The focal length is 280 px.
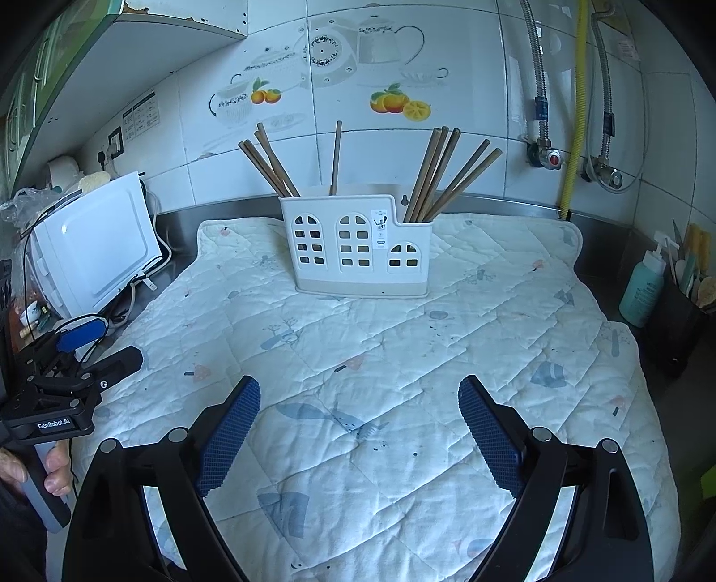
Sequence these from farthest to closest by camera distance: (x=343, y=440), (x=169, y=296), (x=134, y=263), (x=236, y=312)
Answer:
(x=134, y=263)
(x=169, y=296)
(x=236, y=312)
(x=343, y=440)

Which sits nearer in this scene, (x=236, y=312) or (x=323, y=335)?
(x=323, y=335)

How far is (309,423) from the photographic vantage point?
0.226 metres

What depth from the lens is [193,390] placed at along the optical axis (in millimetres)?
256

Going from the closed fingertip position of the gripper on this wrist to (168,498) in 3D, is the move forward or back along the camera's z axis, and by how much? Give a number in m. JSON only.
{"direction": "back", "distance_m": 0.085}

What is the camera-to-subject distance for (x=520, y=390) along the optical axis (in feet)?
0.751

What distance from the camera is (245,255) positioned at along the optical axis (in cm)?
52.3

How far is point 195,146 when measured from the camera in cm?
45.9

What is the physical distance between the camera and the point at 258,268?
476mm

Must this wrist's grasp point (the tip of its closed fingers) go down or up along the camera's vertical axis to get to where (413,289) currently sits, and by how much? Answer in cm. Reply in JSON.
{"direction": "up", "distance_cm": 5.7}

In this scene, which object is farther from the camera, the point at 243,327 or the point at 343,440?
the point at 243,327

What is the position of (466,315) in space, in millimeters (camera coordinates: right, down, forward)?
(140, 14, 332)

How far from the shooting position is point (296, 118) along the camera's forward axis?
404mm

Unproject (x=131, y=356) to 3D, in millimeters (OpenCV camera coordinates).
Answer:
(-153, 35, 139)

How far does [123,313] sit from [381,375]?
49.7 cm

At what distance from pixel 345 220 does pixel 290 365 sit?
7.08 inches

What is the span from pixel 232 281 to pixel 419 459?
40.2 centimetres

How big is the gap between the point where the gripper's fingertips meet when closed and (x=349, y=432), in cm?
11.4

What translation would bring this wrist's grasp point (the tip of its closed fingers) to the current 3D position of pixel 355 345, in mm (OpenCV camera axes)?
(-3, 9, 175)

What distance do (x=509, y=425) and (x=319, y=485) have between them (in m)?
0.164

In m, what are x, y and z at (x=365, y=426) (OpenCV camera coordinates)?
(0.008, 0.104, 0.221)

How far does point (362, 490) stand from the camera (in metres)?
0.173

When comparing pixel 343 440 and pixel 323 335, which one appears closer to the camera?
pixel 343 440

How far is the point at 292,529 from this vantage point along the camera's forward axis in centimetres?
14.6

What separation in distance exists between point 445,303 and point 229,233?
0.451m

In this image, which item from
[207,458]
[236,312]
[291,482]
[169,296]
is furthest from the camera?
[169,296]

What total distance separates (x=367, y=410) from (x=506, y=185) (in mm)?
426
